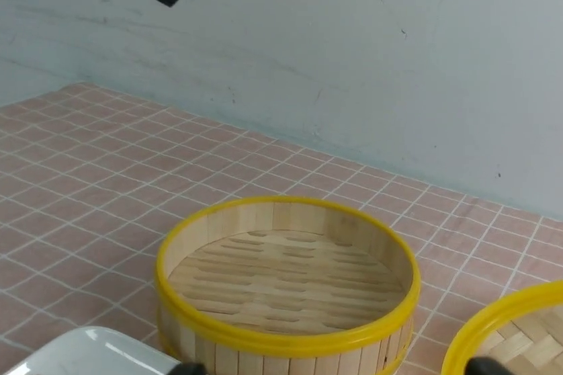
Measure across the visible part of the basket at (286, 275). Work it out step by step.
Real size ≈ 20.9 cm
Edge pixels: (155, 277), (412, 325)
Apparent size = √((412 - 155)² + (325 - 277)²) = 261 px
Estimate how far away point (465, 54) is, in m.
0.712
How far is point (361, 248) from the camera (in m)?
0.606
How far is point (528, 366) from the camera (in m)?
0.488
